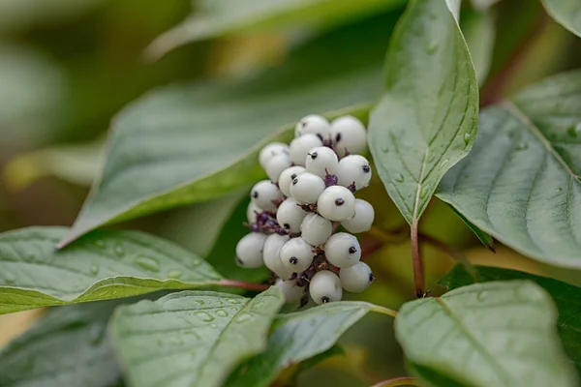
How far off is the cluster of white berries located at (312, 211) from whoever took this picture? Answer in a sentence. The cluster of white berries located at (312, 211) sits about 174mm away.
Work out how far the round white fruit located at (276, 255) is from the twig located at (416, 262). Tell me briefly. About 26mm.
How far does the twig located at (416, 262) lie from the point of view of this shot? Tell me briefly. Somewhere near 167mm.
